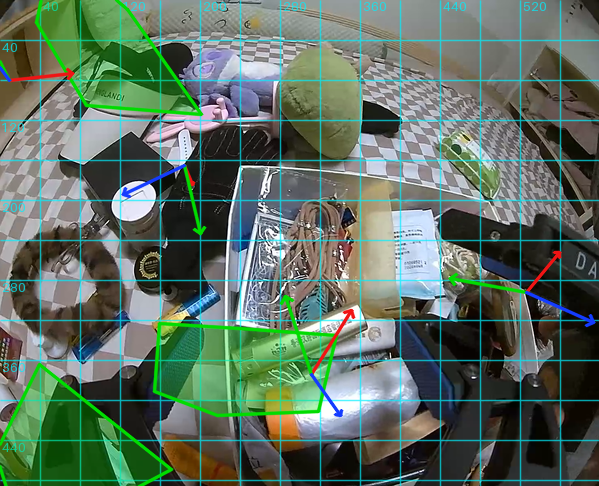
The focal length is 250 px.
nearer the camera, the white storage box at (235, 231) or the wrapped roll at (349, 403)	wrapped roll
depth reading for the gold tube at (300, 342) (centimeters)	14
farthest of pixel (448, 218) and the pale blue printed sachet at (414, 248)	pale blue printed sachet at (414, 248)
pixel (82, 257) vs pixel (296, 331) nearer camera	pixel (296, 331)
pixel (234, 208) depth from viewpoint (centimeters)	17
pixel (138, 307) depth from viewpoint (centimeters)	22
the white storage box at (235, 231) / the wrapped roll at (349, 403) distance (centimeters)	13
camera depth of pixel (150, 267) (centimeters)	23
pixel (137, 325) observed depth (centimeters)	22
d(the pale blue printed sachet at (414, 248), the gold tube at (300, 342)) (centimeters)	13
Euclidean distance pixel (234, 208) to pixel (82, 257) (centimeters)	21
